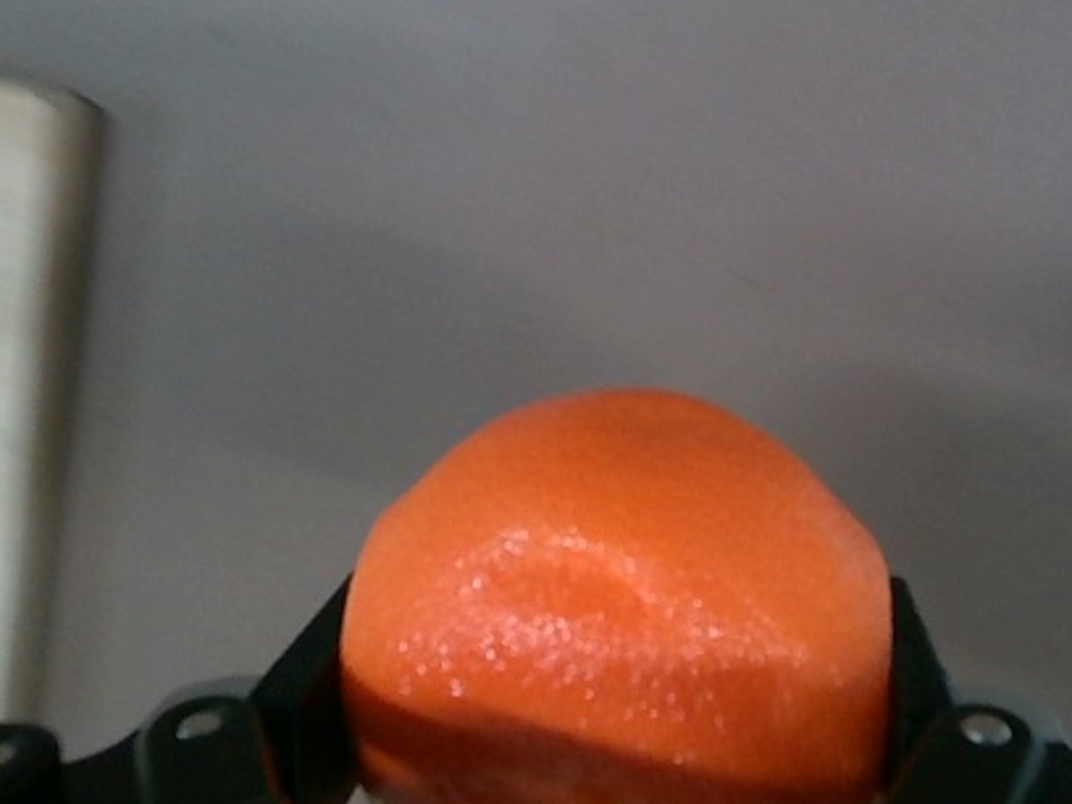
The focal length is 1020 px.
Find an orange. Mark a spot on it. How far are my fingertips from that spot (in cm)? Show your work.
Where the fingertips would meet: pixel (627, 651), depth: about 16.4 cm
Orange: pixel (616, 655), depth: about 11.6 cm
Forward = object depth - fingertip depth = 11.6 - 16.4 = -4.8 cm
Right of the fingertips: about 0.2 cm
Down from the fingertips: about -1.8 cm
Distance = sqrt(forward^2 + right^2 + down^2) = sqrt((-4.8)^2 + 0.2^2 + (-1.8)^2) = 5.1 cm
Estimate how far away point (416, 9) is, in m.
0.28
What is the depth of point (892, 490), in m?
0.29
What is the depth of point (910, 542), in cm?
29.3
